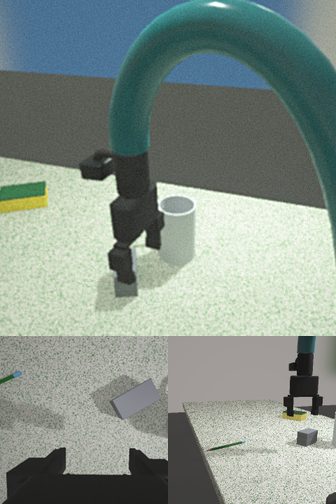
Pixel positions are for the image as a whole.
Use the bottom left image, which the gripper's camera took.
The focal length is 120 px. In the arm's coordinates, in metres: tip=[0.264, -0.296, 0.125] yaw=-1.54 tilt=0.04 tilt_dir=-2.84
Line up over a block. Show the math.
Block: at (135, 399)
Going straight down, the gripper lands at: (97, 434)
Error right in the picture ≈ 0.062 m
Error up in the picture ≈ 0.070 m
Picture right, in the arm's axes = (cos(yaw), sin(yaw)) = (cos(-1.54), sin(-1.54)) = (0.031, -1.000)
Picture up, in the arm's axes = (-sin(yaw), cos(yaw)) = (1.000, 0.031)
Move = error right × picture right + error up × picture up = 0.062 × (0.031, -1.000) + 0.070 × (1.000, 0.031) = (0.072, -0.060) m
Goal = tip + move = (0.264, -0.296) + (0.072, -0.060) = (0.336, -0.356) m
Distance to move = √(0.072² + (-0.060)²) = 0.094 m
Lined up before the move (within 0.02 m)? 0.094 ≥ 0.02, so no
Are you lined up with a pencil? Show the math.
Pencil: at (4, 379)
Going straight down, the gripper lands at: (97, 434)
Error right in the picture ≈ -0.181 m
Error up in the picture ≈ 0.109 m
Picture right, in the arm's axes = (cos(yaw), sin(yaw)) = (cos(-1.54), sin(-1.54)) = (0.031, -1.000)
Picture up, in the arm's axes = (-sin(yaw), cos(yaw)) = (1.000, 0.031)
Move = error right × picture right + error up × picture up = -0.181 × (0.031, -1.000) + 0.109 × (1.000, 0.031) = (0.103, 0.184) m
Goal = tip + move = (0.264, -0.296) + (0.103, 0.184) = (0.367, -0.112) m
Distance to move = √(0.103² + 0.184²) = 0.211 m
Lined up (within 0.02 m)? 0.211 ≥ 0.02, so no
